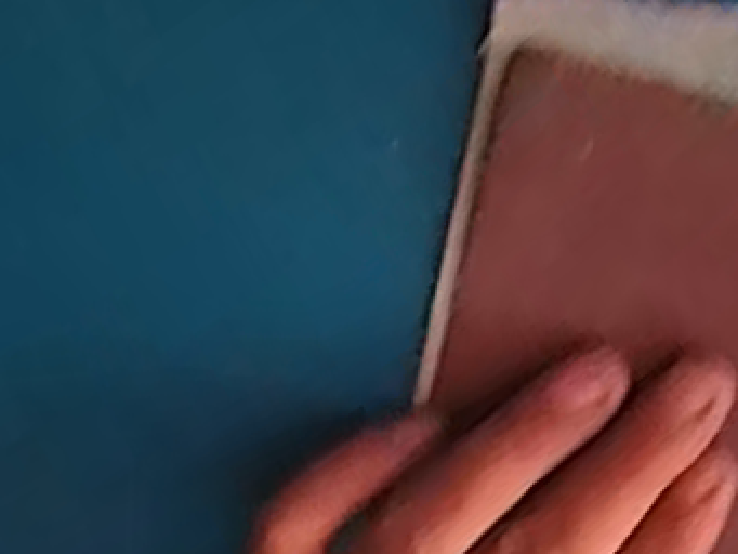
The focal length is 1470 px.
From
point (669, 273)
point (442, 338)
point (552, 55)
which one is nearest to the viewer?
point (552, 55)

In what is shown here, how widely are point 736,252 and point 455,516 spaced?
0.07 meters

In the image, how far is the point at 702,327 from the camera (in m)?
0.27

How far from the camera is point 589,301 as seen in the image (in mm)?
270

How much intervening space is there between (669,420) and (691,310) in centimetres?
2.2

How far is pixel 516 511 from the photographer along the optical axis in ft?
0.94

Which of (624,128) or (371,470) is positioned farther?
(371,470)

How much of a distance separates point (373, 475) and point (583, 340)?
5.2 centimetres

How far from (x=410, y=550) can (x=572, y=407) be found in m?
0.04

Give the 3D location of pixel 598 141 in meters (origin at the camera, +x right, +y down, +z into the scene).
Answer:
(0.039, -0.023, 0.247)

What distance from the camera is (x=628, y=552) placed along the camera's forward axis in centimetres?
28.4

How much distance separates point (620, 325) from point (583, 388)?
1.4 cm

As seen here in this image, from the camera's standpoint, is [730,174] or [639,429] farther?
[639,429]

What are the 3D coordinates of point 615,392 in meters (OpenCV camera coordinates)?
(0.046, 0.022, 0.271)

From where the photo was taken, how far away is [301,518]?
0.30 meters

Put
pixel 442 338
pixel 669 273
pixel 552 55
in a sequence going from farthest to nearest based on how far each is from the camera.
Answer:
pixel 442 338 > pixel 669 273 > pixel 552 55

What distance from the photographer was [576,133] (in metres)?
0.25

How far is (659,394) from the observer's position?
272mm

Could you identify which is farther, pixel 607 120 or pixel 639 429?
pixel 639 429

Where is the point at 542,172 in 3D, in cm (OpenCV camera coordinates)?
(3.0, -1.8, 25.6)

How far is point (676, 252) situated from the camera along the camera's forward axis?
0.846 feet

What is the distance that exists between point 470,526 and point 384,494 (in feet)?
0.06

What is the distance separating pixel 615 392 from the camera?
0.890ft
